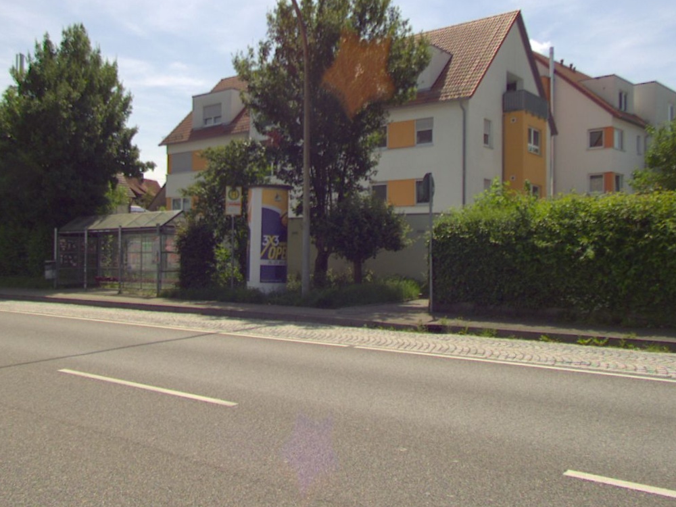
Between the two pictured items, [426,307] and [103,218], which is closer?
[426,307]

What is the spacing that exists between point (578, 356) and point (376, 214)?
877 centimetres

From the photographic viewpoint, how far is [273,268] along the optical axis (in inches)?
728

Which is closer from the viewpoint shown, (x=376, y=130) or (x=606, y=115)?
(x=376, y=130)

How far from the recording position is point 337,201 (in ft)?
66.5

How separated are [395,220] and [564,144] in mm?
31070

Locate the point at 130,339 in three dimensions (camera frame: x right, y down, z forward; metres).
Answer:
(-3.55, 1.44, 11.24)

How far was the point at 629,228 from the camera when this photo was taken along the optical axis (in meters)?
12.6

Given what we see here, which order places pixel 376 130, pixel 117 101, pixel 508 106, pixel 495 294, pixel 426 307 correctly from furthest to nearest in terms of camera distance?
1. pixel 508 106
2. pixel 117 101
3. pixel 376 130
4. pixel 426 307
5. pixel 495 294

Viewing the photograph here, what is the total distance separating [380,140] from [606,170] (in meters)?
28.3

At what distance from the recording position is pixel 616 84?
46237mm

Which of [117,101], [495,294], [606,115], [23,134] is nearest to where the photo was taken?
[495,294]

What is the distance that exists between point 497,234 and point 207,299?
8.90 m

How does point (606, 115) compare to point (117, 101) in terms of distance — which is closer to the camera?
point (117, 101)

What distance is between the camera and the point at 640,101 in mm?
48859

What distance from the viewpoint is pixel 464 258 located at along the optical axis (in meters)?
14.5

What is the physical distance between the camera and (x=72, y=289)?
83.3 feet

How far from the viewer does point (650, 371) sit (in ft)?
27.7

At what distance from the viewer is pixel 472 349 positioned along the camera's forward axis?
10.2 metres

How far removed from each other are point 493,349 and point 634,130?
4166 cm

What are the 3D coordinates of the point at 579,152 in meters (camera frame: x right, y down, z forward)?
(15.34, -6.33, 45.37)

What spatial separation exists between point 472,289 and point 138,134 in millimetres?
16729

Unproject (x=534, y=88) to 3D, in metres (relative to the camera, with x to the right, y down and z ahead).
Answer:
(10.59, -8.78, 38.23)
